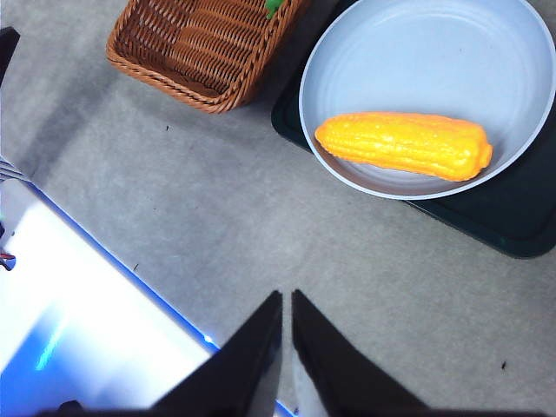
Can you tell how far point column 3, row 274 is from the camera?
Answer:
0.479 meters
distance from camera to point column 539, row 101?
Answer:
0.290 meters
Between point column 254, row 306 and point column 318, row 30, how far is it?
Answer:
0.283 meters
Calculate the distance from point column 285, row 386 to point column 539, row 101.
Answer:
0.298 meters
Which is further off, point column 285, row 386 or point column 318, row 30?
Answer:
point column 318, row 30
